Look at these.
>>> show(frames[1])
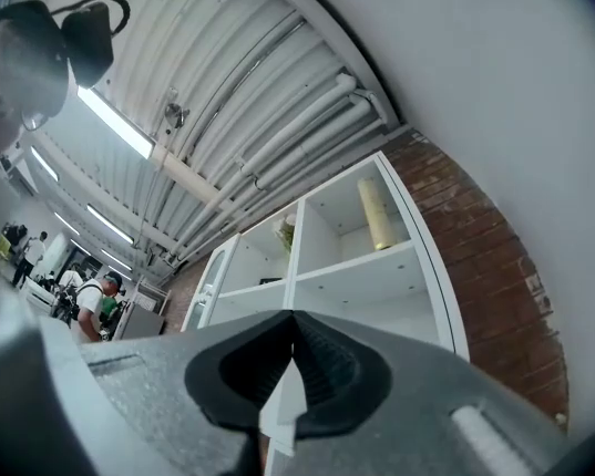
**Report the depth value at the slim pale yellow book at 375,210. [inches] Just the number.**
13.6

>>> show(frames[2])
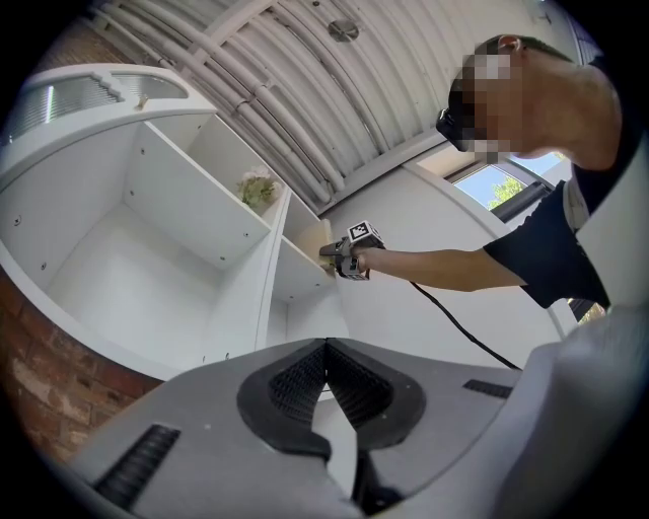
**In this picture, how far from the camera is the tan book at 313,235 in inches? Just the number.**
25.1

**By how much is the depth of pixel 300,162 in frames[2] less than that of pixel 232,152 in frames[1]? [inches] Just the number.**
18.5

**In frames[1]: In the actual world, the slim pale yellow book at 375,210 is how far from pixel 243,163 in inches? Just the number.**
48.4

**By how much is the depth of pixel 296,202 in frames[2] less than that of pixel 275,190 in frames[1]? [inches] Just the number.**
29.2

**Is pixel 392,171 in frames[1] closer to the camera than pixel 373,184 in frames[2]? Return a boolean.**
True

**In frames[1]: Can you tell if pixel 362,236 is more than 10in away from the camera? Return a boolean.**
True

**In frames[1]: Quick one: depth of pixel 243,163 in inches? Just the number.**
49.4

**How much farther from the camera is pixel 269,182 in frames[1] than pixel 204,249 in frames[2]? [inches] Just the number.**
35.5

